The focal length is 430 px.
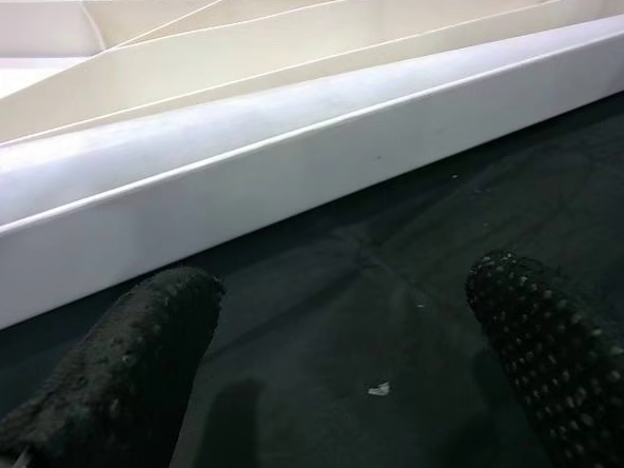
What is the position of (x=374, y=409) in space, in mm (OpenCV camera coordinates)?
(17, 48, 117)

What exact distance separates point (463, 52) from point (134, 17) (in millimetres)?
189

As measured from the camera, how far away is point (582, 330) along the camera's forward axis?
6.4cm

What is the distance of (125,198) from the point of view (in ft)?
0.396

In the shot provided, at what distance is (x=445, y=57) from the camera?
164 mm

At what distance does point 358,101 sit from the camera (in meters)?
0.145

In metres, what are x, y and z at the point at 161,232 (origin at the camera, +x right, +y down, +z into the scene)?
(-0.048, -0.001, 0.135)

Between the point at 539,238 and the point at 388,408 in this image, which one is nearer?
the point at 388,408

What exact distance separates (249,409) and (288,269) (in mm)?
51

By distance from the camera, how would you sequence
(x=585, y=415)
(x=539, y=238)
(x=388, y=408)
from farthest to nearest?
1. (x=539, y=238)
2. (x=388, y=408)
3. (x=585, y=415)

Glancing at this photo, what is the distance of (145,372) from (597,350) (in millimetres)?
66

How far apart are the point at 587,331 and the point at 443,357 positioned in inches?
2.68

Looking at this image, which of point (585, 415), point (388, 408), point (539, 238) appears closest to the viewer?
point (585, 415)

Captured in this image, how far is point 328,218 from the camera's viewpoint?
0.560ft

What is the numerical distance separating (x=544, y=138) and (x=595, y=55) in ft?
0.132

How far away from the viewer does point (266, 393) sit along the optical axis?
0.394 ft

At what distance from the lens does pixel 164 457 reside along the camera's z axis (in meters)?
0.071

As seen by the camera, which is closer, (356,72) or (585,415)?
(585,415)

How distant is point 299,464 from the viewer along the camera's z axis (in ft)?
0.351

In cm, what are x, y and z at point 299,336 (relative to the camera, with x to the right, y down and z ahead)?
(-0.4, 3.2, 13.3)

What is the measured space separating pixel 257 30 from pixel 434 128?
102 mm

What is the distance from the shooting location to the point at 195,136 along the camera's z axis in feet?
0.414

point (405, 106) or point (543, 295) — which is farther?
point (405, 106)
